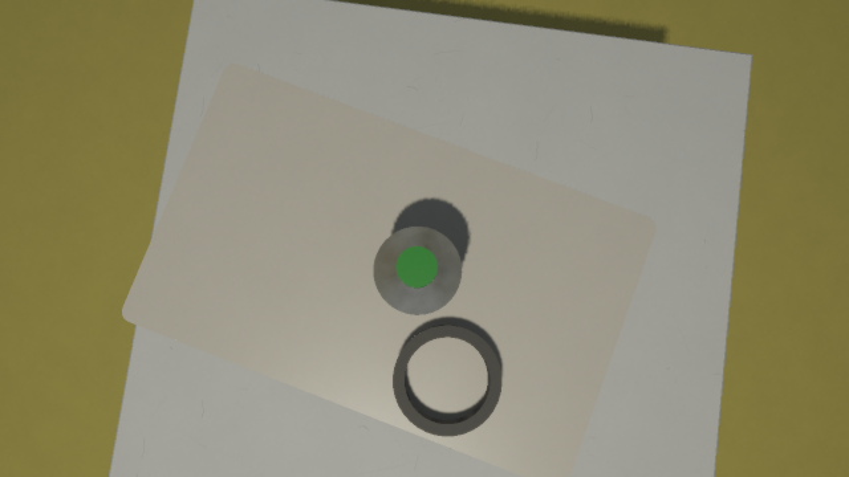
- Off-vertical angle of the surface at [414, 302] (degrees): 37 deg
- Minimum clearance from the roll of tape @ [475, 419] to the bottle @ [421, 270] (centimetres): 1.3 cm
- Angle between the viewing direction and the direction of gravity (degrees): 6 deg
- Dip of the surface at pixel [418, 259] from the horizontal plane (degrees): 0 deg
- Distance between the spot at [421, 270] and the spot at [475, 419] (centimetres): 18.1 cm
